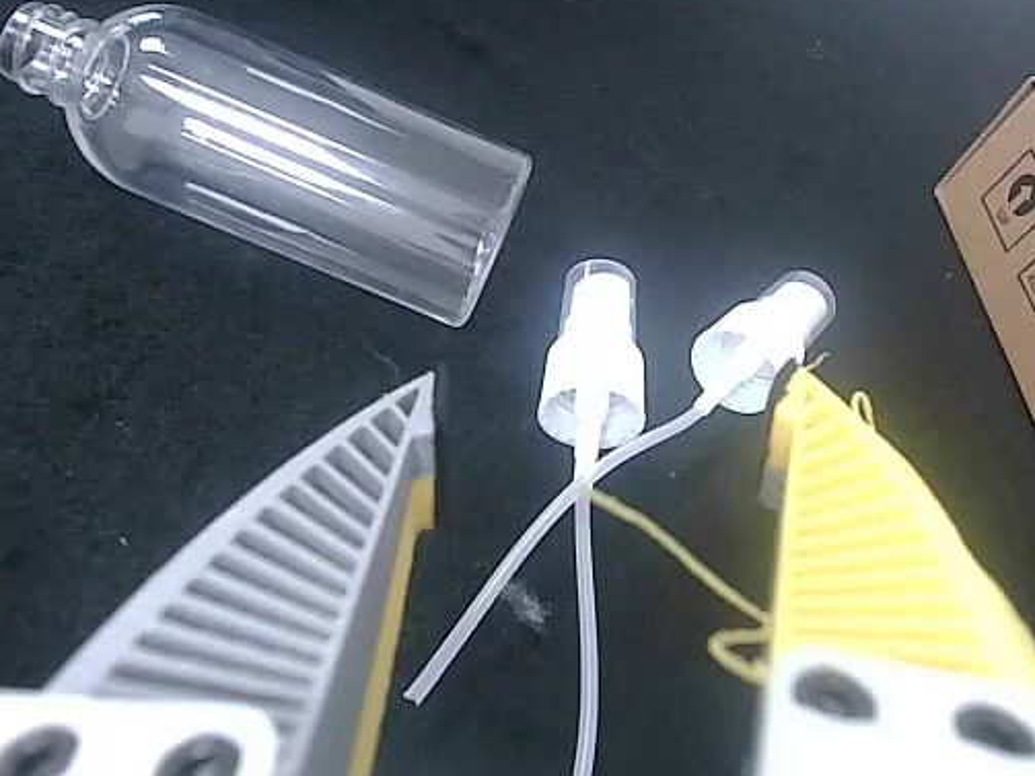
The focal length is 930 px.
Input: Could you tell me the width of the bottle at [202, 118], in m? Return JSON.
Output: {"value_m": 0.044}
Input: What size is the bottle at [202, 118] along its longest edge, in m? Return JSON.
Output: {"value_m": 0.121}
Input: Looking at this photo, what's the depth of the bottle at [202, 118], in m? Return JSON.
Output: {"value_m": 0.205}
